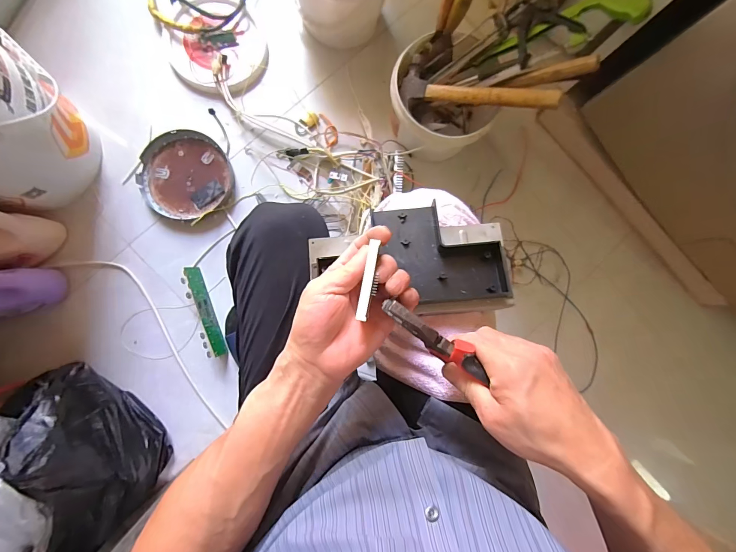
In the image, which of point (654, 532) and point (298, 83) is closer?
point (654, 532)

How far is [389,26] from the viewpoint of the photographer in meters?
0.842

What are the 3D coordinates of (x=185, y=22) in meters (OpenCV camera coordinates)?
(-0.406, -0.564, 0.760)

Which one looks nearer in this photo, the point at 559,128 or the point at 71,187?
the point at 71,187

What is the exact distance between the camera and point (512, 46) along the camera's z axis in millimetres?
664

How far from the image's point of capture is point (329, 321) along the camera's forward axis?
0.296m

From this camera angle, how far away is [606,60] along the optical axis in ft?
2.234

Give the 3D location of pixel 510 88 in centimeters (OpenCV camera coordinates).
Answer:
(26.3, -34.7, 63.0)

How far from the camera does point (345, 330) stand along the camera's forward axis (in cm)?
31.3

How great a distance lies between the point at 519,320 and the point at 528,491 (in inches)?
20.43

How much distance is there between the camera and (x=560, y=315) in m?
0.830

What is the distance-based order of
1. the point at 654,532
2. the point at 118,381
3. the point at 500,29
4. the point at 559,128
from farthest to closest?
the point at 559,128 → the point at 118,381 → the point at 500,29 → the point at 654,532

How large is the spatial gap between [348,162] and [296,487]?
66.6 centimetres

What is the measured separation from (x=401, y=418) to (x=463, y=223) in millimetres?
248

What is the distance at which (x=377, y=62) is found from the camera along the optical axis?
2.653 feet

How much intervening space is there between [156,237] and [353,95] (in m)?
0.556

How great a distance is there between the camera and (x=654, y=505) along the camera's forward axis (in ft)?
0.844

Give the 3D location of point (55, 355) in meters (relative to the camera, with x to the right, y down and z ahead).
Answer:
(-0.698, 0.177, 0.763)

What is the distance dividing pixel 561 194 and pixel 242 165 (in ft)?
2.553

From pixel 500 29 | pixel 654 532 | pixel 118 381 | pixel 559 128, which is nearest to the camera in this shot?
pixel 654 532

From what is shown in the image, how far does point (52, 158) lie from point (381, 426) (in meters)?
0.773

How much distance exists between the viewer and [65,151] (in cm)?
67.0
